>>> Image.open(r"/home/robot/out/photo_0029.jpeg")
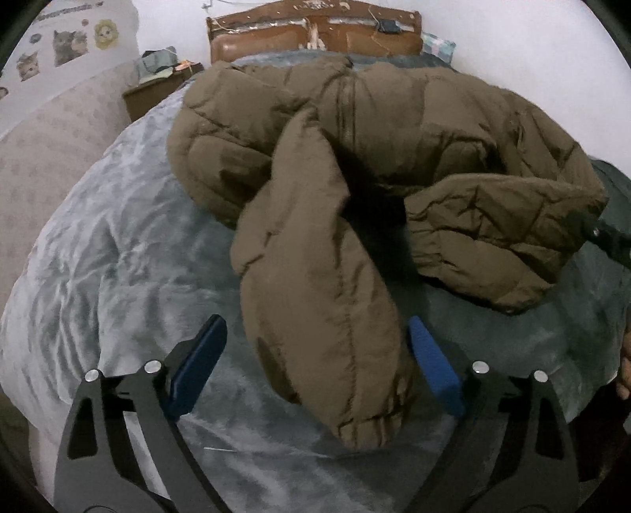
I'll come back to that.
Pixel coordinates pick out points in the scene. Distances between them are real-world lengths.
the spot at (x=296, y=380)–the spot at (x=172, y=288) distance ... 22.9 centimeters
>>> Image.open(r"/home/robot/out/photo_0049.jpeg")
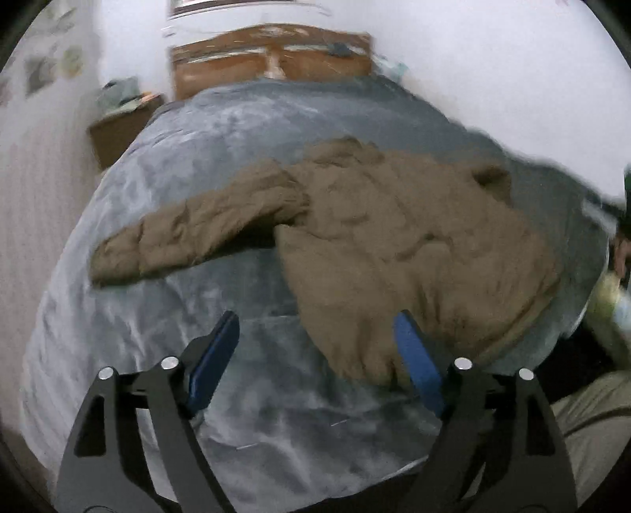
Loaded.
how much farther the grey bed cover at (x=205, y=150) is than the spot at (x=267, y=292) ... 41.1 centimeters
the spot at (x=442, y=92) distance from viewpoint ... 123.0 centimeters
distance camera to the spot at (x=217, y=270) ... 33.8 centimeters
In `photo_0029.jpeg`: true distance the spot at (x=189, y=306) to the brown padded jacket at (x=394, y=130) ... 33.5 centimeters
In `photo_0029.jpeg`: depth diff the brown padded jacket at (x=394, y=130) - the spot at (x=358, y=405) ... 15.8 centimeters
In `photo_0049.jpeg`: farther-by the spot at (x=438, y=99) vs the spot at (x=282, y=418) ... 108.6 centimeters
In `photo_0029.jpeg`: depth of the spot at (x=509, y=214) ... 20.8 centimeters
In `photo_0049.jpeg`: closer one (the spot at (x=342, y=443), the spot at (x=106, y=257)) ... the spot at (x=342, y=443)
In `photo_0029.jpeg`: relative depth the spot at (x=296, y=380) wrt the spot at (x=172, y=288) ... -14.4 centimeters
